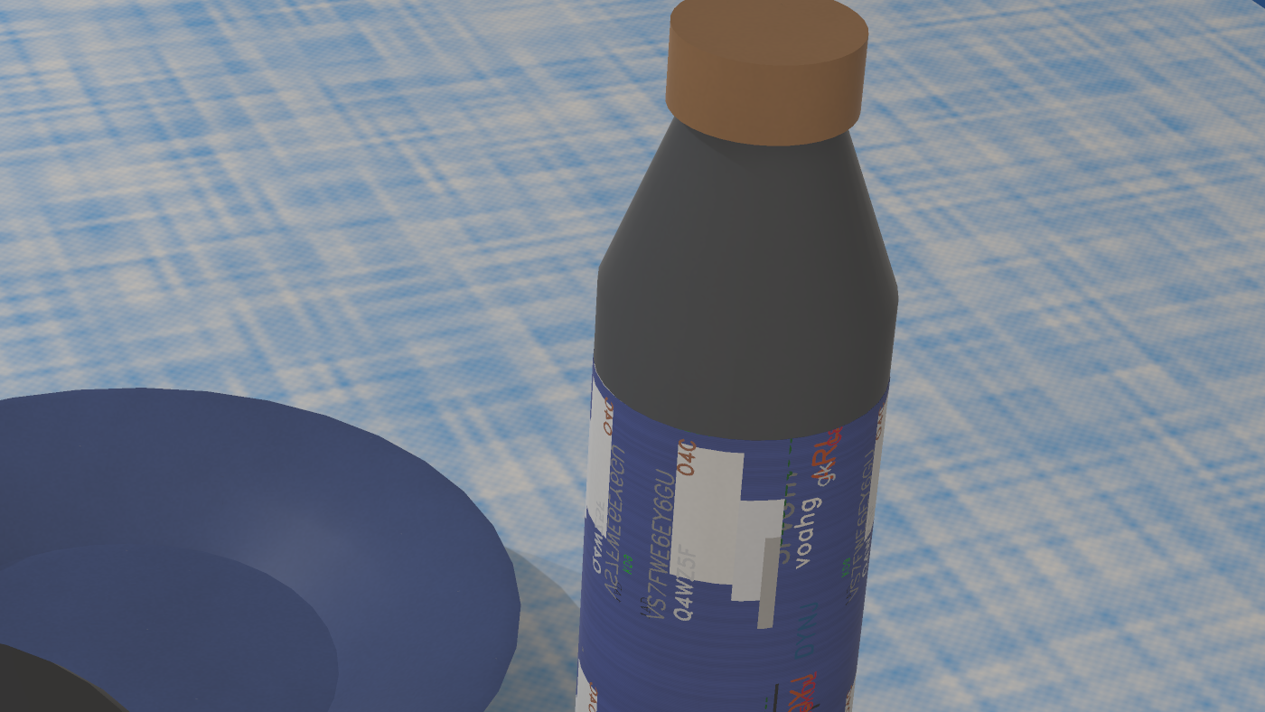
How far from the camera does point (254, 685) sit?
492 mm

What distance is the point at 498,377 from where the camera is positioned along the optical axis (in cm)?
59.9

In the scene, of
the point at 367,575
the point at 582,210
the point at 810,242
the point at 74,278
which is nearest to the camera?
the point at 810,242

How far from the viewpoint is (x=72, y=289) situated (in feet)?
2.043

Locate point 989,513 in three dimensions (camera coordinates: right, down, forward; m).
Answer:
(0.074, 0.033, 0.561)

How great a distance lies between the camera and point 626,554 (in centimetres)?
43.6

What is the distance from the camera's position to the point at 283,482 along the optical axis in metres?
0.534

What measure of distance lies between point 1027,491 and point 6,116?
29.2cm

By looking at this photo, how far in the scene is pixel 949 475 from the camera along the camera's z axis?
1.879ft

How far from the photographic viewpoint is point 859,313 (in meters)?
0.415

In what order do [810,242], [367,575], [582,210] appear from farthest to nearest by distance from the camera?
1. [582,210]
2. [367,575]
3. [810,242]

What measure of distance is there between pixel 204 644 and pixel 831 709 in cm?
12.3

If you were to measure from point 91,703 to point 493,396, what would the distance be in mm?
273

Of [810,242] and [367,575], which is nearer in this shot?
[810,242]

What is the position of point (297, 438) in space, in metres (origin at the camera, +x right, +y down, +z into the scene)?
(-0.067, 0.016, 0.539)

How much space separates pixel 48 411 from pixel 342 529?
0.067 meters

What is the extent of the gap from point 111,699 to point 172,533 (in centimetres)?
20.7

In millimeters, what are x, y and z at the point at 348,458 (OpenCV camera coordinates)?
(-56, 20, 534)

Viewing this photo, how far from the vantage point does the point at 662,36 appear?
0.766m

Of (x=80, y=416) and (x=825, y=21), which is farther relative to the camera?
(x=80, y=416)

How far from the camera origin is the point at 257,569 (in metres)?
0.523

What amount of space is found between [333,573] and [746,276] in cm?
14.3
